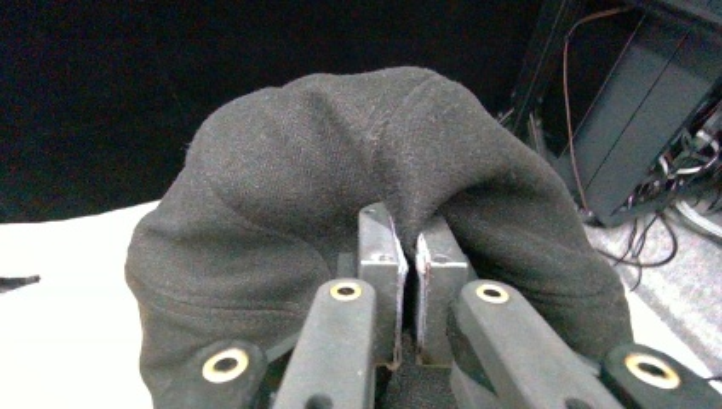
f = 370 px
**What's farther from the viewpoint: point column 293, row 162 or point column 624, row 125?**
In terms of distance to the camera, between point column 293, row 162 and point column 624, row 125 the larger belongs to point column 624, row 125.

**I need the actual distance from point column 624, row 125 to point column 705, row 200, not the on-screen one.**
A string stretched from point column 624, row 125 to point column 705, row 200 would measure 687 mm.

**does point column 555, row 144 sit further than 2900 mm away from the lens
(yes/no)**
No.

**Measure point column 186, row 142 to point column 630, row 276, straight line.**
Going straight from point column 186, row 142 to point column 630, row 276 covers 1514 mm.

**Estimate depth: point column 630, row 276.**
Relative to the camera, point column 630, row 276 sits at a depth of 1263 mm.

**Please report the distance between the lens and point column 186, row 142.**
The picture puts point column 186, row 142 at a depth of 1083 mm.

**Measured from the camera, is point column 705, row 200 farther than point column 92, row 293? (yes/no)**
Yes.

